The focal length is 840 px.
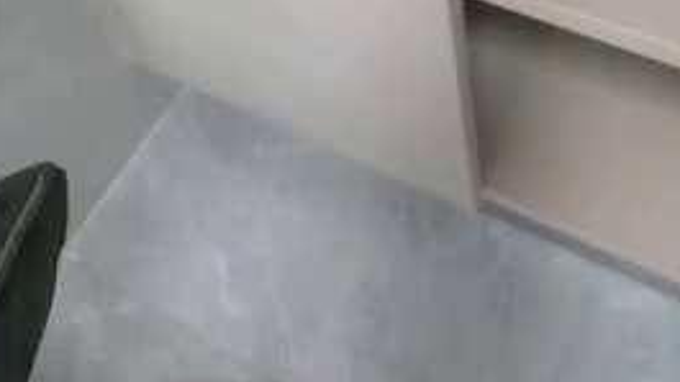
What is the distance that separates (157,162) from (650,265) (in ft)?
1.894

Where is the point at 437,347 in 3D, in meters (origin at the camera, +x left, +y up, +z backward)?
(-0.097, -0.158, -0.843)

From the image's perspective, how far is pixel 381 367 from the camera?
84.7 centimetres

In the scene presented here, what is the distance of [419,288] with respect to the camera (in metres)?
0.874

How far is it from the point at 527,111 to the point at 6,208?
2.314ft

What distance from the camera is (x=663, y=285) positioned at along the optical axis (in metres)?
0.807

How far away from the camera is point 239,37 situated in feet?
2.412

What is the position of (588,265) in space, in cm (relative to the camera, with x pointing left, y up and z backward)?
(-24.8, -7.5, -84.5)

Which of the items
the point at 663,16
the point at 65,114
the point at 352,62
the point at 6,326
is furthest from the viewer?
the point at 65,114

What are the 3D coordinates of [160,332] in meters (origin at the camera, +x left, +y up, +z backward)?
(0.198, -0.155, -0.917)

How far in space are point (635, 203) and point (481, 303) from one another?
200mm

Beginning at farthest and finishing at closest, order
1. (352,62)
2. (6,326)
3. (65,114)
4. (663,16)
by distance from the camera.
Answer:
(65,114) > (352,62) > (663,16) > (6,326)

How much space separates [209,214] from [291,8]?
0.381m

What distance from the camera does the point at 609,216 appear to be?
0.721 m

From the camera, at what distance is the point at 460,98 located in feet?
2.029

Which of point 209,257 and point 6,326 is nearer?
point 6,326

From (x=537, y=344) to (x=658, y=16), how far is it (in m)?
0.417

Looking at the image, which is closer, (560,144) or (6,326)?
(6,326)

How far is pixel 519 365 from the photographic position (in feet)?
2.683

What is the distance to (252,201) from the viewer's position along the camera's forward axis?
0.960 m

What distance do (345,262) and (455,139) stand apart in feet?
0.883

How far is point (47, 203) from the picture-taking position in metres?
0.112
